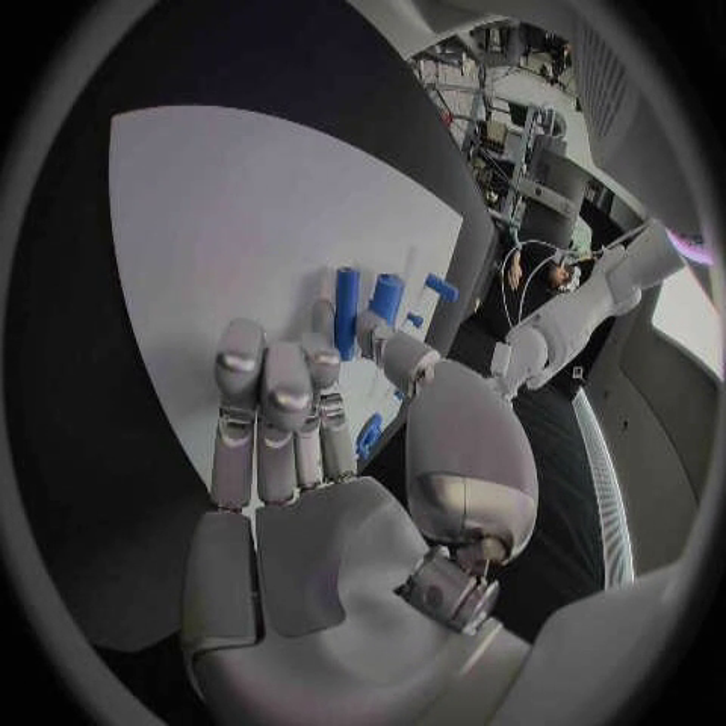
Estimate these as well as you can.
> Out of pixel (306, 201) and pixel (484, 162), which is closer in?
pixel (306, 201)
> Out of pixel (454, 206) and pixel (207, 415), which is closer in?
pixel (207, 415)
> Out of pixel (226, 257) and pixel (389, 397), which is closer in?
pixel (226, 257)
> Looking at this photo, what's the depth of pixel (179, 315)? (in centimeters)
approximately 7.6 centimeters
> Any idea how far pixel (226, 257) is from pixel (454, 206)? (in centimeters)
approximately 29.3 centimeters
